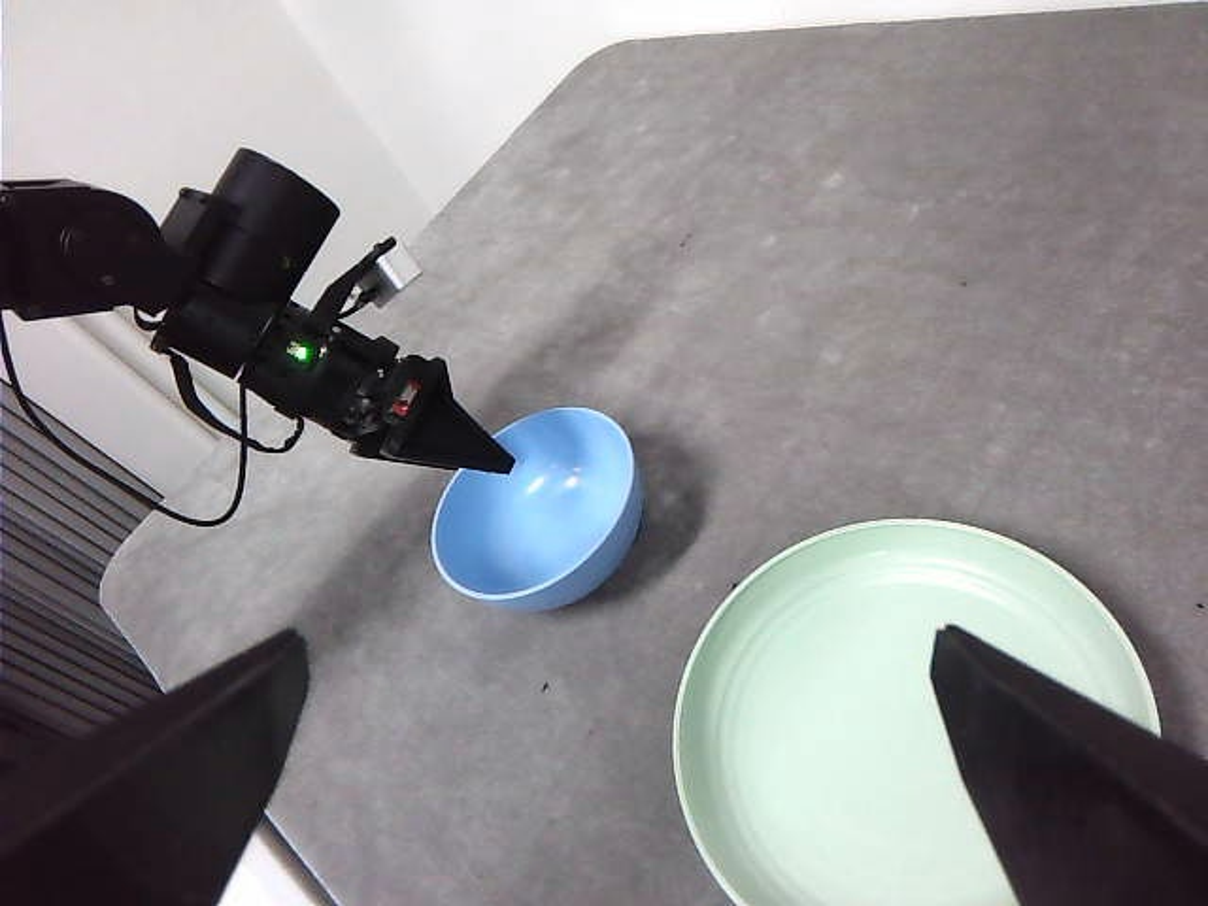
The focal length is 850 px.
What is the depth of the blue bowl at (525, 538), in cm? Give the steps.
Actual size ≈ 13.1 cm
Edges: (462, 591), (626, 435)
Size in pixels = √((626 - 462)² + (591 - 435)²) = 226 px
Distance from the camera = focal length · actual size / size in pixels = 850 · 13.1 / 226 = 49.3 cm
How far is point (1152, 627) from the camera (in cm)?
36.8
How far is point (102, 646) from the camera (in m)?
1.199
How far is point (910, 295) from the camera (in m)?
0.544
